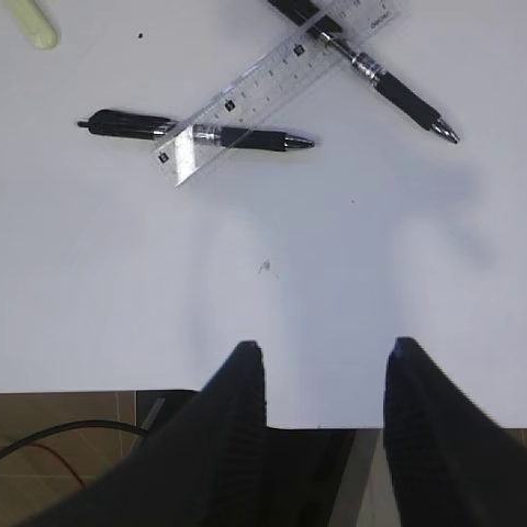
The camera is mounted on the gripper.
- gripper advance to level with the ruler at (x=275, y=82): 21.5 cm.
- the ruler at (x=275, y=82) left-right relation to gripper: Left.
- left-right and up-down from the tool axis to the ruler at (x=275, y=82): 2.2 cm left, 3.0 cm up.
